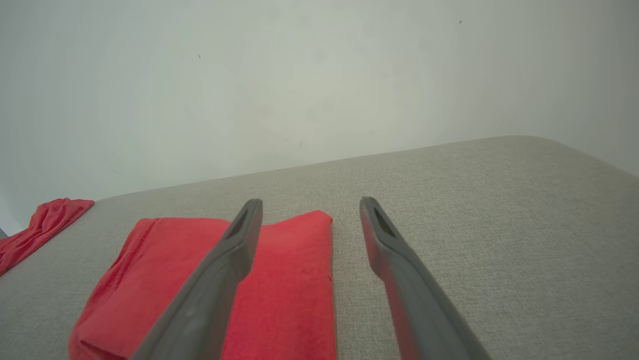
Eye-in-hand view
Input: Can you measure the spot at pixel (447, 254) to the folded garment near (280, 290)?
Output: Around 15.2 cm.
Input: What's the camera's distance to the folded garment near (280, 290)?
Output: Around 19.3 cm.
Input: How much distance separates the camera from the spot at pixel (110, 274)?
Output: Around 21.6 cm.
